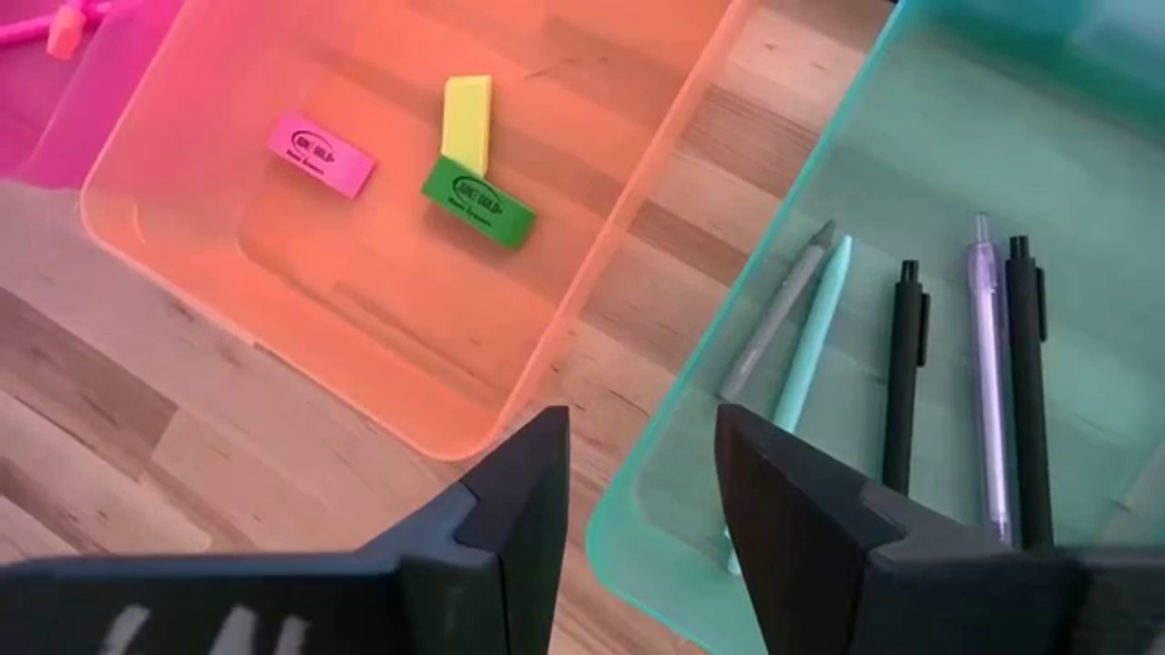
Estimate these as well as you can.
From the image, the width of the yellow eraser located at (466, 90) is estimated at 2.1 centimetres.
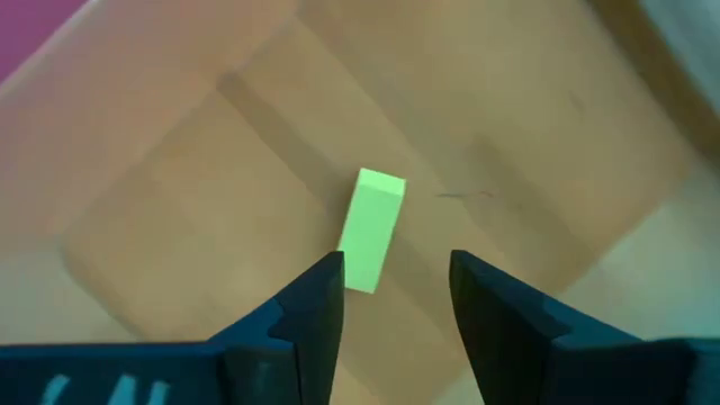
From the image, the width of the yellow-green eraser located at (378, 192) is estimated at 2.0 centimetres.
